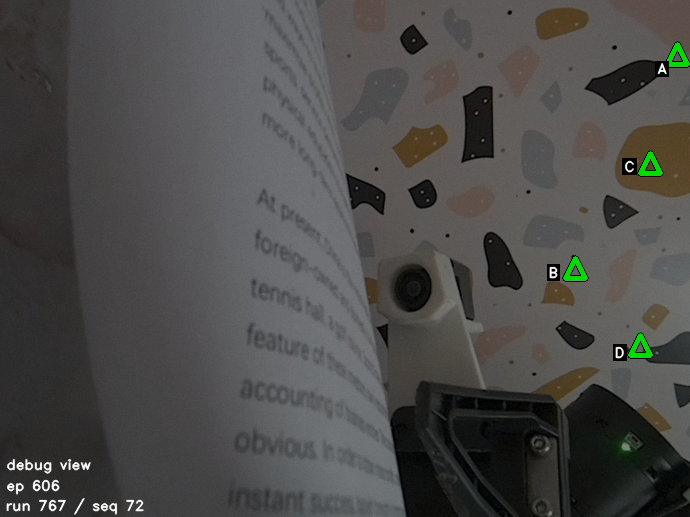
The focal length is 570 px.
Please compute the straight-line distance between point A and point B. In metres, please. 0.162 m.
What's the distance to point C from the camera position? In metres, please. 0.475 m.
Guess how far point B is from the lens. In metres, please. 0.501 m.
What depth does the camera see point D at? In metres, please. 0.515 m.
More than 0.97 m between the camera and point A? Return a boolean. False
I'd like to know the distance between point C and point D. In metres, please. 0.142 m.
